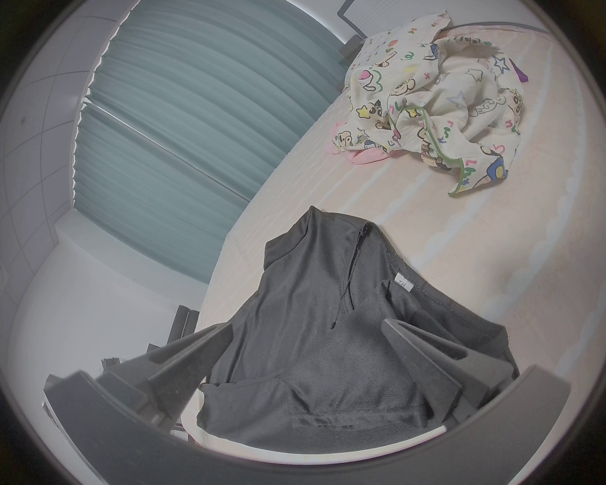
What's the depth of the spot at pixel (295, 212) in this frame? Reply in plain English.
The distance between the camera and the spot at pixel (295, 212) comes out to 422 millimetres.
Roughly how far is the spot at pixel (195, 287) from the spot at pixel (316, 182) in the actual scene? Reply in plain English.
The estimated distance from the spot at pixel (316, 182) to the spot at pixel (195, 287) is 2672 millimetres.
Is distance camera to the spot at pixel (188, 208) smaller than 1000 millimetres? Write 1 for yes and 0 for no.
0
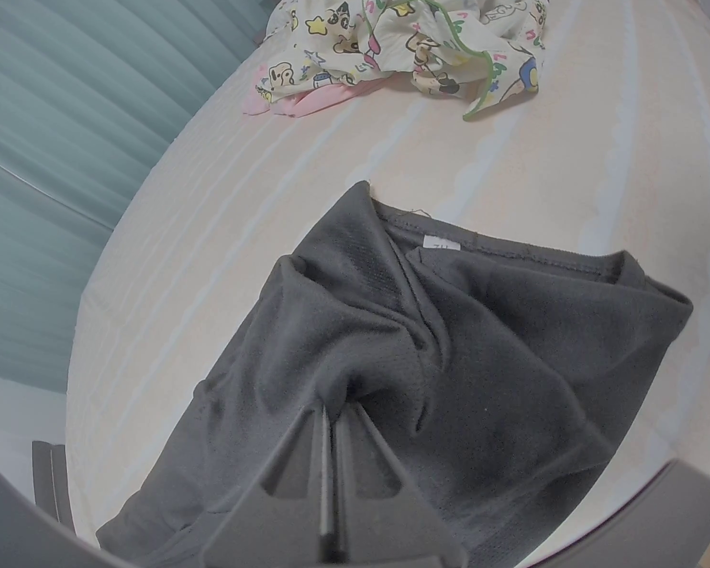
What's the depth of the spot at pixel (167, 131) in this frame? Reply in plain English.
The distance between the camera and the spot at pixel (167, 131) comes out to 968 millimetres.
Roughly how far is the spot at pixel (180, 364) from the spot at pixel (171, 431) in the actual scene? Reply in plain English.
The estimated distance from the spot at pixel (171, 431) to the spot at pixel (180, 364) is 66 millimetres.
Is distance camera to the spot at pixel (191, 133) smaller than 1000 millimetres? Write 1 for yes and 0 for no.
1
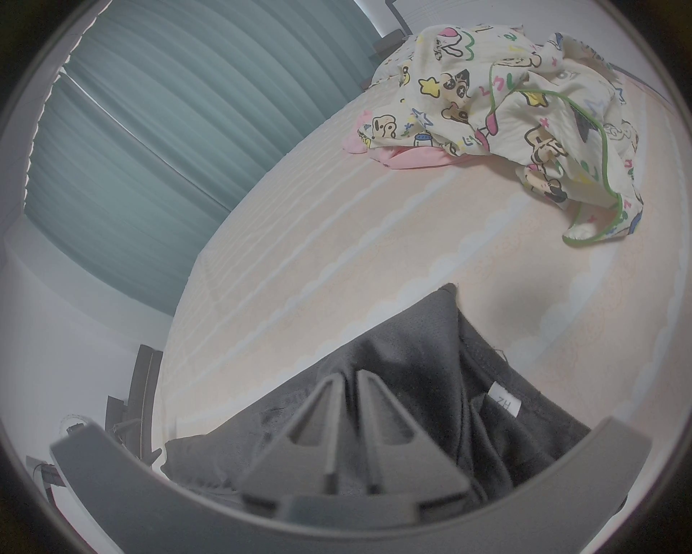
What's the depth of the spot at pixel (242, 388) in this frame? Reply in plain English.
The distance between the camera and the spot at pixel (242, 388) comes out to 190 millimetres.
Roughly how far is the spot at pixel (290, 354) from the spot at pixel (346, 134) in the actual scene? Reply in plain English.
The estimated distance from the spot at pixel (346, 134) to the spot at pixel (290, 354) is 525 millimetres.
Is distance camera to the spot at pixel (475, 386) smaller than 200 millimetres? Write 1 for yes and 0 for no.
1
